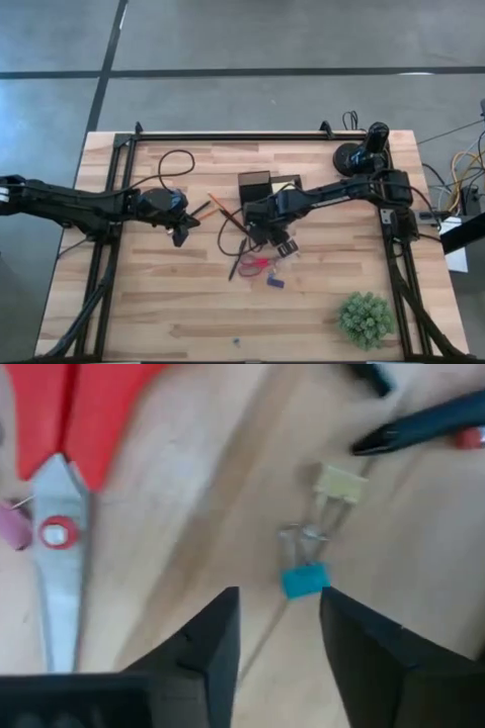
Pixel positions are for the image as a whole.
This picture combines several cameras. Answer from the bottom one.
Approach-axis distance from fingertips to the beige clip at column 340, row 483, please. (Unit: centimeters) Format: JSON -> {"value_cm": 1.8}
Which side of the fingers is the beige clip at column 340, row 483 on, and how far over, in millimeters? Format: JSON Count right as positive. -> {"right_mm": 18}
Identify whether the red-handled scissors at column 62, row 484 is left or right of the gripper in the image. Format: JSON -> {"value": "left"}
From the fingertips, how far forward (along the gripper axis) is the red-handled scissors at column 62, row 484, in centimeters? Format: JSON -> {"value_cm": 0.7}
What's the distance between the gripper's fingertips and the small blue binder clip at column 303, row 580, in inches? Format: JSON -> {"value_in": 0.4}
